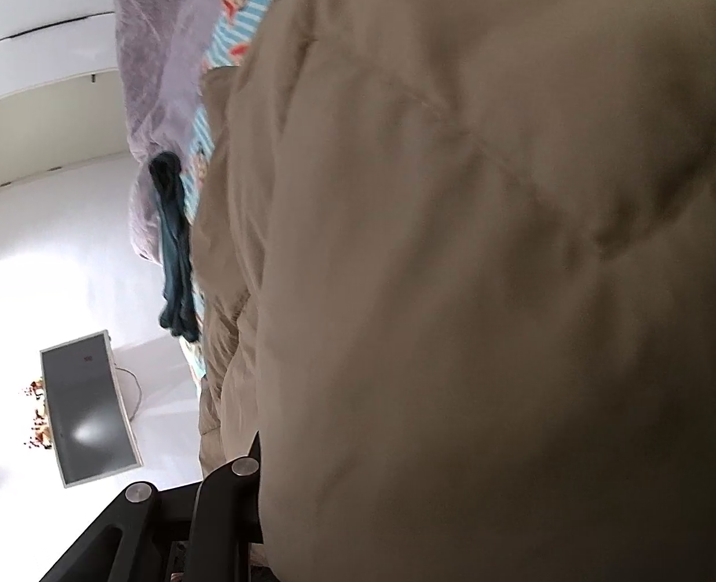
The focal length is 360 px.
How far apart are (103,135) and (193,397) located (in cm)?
220.1

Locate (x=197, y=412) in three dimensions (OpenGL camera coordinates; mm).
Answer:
(-789, -590, -1553)

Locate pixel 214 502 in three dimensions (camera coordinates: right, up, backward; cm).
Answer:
(-3.2, -4.7, -6.4)

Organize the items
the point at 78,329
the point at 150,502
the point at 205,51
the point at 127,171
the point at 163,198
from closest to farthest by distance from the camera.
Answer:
the point at 150,502 < the point at 205,51 < the point at 163,198 < the point at 78,329 < the point at 127,171

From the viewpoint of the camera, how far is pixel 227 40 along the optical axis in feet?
1.159

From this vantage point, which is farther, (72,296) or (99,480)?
(72,296)

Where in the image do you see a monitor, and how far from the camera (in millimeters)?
[86, 407], 1223 millimeters

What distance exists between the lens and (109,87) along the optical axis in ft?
5.873

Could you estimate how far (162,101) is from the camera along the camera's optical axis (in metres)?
0.754

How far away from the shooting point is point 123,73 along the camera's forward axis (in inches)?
29.62

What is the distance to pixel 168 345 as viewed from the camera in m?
1.691

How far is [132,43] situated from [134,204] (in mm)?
531

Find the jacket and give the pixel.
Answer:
(501, 261)

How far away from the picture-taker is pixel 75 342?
1381mm

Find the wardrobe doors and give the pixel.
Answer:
(9, 31)

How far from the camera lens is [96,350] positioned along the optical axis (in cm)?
140.8

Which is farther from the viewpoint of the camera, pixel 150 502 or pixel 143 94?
pixel 143 94

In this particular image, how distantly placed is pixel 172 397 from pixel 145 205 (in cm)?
102.2

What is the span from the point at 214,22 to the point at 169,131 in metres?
0.378

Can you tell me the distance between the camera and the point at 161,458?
1.346 m
